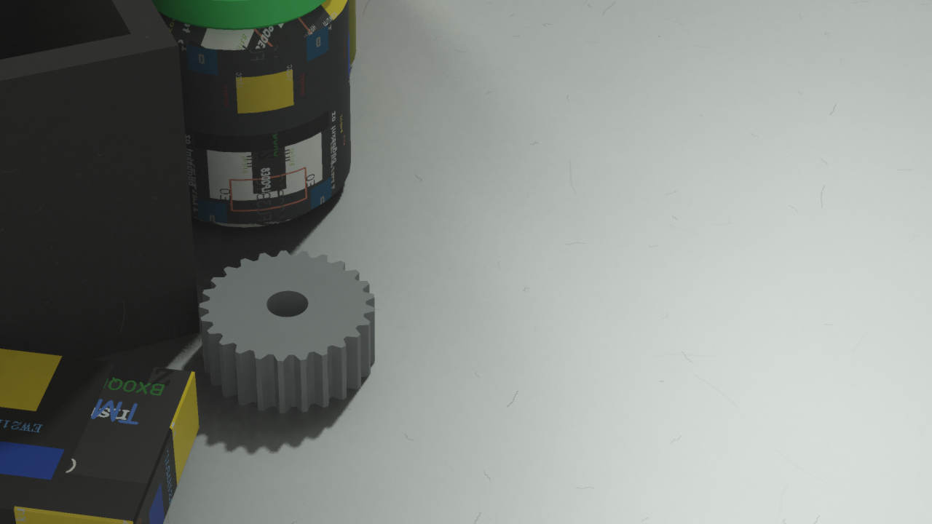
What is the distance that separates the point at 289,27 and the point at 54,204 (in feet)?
0.370

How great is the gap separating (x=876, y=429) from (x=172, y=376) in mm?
239

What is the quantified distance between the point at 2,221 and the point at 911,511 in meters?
0.311

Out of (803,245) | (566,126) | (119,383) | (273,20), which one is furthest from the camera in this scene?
(566,126)

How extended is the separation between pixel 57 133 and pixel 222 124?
97mm

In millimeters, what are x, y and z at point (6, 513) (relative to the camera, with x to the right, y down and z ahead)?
(-139, 76, 605)

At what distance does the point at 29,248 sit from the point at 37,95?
5.9cm

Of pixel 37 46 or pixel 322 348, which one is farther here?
pixel 37 46

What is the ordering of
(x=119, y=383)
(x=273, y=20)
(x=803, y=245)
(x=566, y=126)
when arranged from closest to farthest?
(x=119, y=383) < (x=273, y=20) < (x=803, y=245) < (x=566, y=126)

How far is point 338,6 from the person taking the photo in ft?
2.388

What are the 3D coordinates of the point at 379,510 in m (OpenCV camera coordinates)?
(-0.028, 0.080, 0.643)

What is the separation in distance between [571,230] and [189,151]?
148mm

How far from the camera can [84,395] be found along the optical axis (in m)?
0.644

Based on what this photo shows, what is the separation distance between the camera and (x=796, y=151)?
2.660 feet

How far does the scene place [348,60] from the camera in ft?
2.464

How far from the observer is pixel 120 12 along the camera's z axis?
65.3cm

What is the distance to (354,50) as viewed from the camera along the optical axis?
2.773 feet

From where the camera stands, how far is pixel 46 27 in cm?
79.2

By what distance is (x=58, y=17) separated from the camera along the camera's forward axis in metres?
0.760

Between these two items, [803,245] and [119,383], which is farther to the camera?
[803,245]

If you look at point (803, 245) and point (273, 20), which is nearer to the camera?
point (273, 20)

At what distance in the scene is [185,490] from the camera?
2.127 ft

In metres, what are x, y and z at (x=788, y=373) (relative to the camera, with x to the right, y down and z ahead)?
(0.114, 0.039, 0.702)
